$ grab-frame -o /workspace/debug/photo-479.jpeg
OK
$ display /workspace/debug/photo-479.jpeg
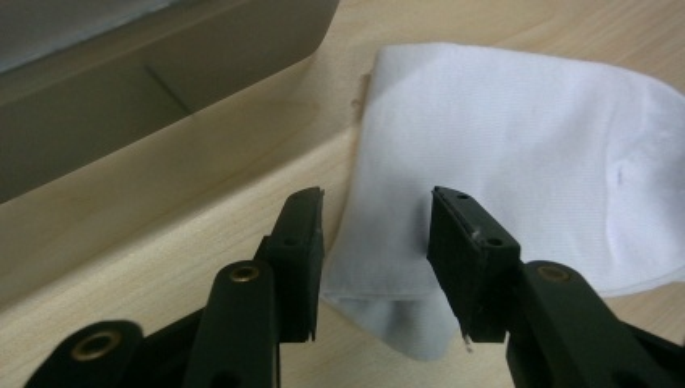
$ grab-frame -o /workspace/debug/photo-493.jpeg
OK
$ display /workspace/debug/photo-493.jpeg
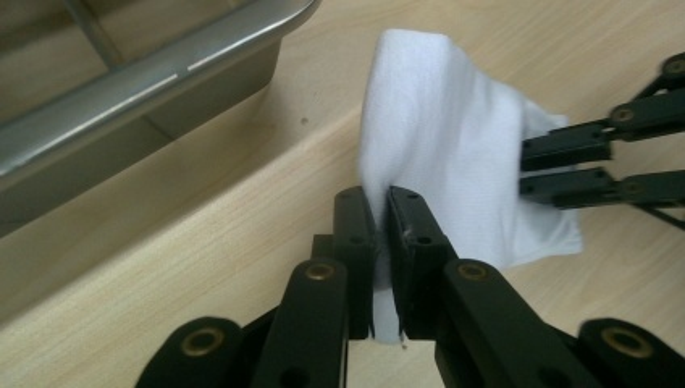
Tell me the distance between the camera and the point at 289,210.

16.3 cm

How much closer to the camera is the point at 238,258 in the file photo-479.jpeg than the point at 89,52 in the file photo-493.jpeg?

2.5 cm

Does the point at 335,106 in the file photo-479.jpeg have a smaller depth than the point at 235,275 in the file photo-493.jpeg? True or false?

true

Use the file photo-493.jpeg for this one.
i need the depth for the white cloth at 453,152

12.1 cm

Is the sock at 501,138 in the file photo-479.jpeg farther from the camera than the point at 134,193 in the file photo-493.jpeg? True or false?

false

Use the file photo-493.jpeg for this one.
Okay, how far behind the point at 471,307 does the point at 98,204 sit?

8.5 cm

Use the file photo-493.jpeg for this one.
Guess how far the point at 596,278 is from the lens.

20.0 cm

